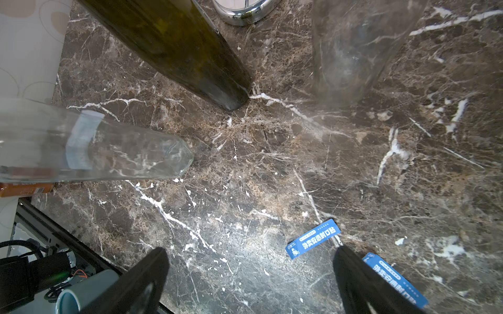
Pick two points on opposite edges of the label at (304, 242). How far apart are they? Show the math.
True size ≈ 7.8 cm
Opposite edges: (287, 252), (336, 225)
Size in the image = √((336 − 287)² + (252 − 225)²) = 56 px
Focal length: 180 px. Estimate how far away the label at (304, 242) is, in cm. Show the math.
Distance = focal length × true size / size in the image = 180 × 7.8 / 56 = 25.1 cm
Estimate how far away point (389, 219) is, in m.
0.22
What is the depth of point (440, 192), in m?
0.20
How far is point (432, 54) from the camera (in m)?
0.21
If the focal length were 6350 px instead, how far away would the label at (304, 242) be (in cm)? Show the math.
Distance = focal length × true size / size in the image = 6350 × 7.8 / 56 = 884.5 cm
